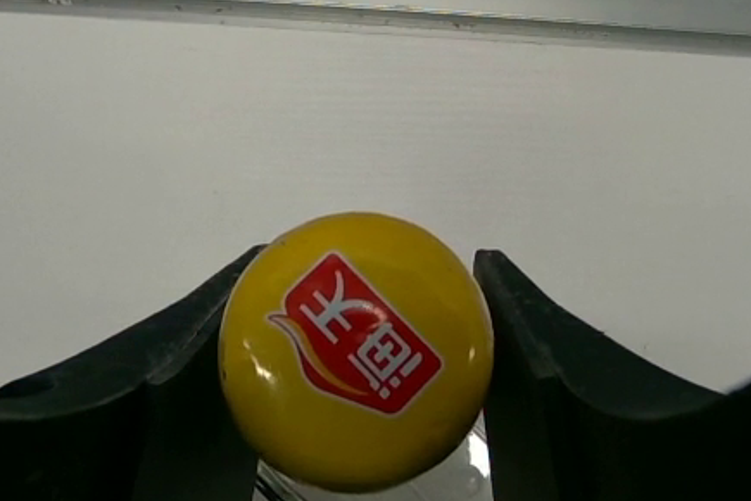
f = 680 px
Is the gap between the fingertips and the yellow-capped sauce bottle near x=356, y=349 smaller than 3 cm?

no

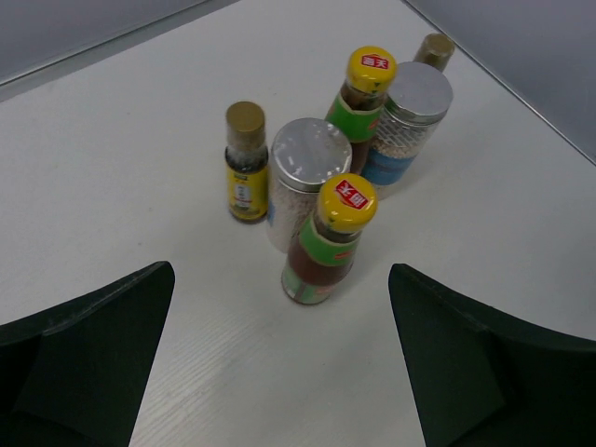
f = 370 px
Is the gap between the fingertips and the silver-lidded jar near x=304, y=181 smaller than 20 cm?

yes

